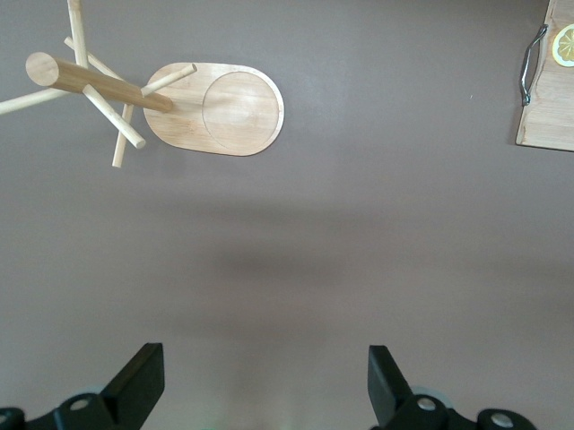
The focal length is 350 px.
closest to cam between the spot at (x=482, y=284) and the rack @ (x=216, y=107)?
the rack @ (x=216, y=107)

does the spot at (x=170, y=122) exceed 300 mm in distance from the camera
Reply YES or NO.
YES

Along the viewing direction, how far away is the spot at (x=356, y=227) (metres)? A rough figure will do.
0.59 m

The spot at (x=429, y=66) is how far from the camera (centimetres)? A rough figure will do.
54 cm

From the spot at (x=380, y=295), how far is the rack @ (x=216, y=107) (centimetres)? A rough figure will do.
43 cm

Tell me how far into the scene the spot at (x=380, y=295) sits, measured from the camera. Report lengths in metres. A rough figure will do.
0.62 m

